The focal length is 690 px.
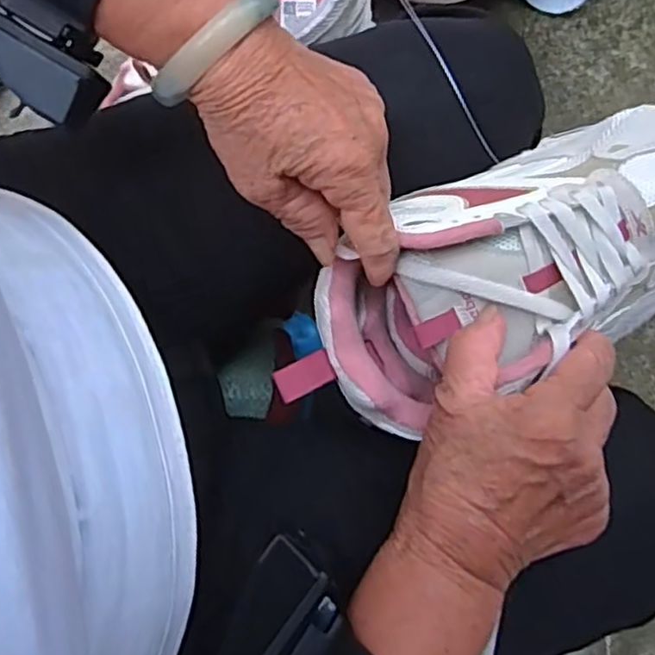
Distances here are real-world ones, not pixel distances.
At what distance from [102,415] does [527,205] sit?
8.33 inches

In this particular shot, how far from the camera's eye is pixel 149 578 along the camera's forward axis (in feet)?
1.040

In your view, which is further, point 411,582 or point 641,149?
point 641,149

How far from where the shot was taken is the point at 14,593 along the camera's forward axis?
22.5 centimetres

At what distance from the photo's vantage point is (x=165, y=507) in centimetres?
32.0

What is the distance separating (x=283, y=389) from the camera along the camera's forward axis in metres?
0.328

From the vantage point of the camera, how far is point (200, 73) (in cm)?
26.4

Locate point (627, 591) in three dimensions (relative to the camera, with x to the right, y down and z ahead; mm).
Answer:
(152, 130, 366)

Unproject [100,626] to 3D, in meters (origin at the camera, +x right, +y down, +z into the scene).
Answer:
(-0.091, 0.118, 0.305)

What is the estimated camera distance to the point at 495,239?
320mm

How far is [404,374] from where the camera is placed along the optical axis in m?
0.379

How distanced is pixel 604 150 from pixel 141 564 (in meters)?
0.289

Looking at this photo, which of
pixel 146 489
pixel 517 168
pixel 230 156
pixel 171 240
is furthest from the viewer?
pixel 171 240

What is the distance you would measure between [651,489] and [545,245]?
15.2 cm

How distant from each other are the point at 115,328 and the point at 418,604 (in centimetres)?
17.4

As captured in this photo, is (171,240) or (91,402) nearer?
(91,402)

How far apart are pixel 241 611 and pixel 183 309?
16.5cm

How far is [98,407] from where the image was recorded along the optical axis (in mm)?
305

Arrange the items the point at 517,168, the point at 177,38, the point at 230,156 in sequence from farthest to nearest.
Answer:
the point at 517,168 → the point at 230,156 → the point at 177,38

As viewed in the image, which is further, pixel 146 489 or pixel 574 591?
pixel 574 591

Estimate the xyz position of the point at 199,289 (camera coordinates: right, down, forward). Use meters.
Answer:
(-0.073, -0.024, 0.398)

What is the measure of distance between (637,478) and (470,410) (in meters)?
0.141

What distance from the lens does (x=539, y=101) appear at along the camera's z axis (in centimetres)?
37.4
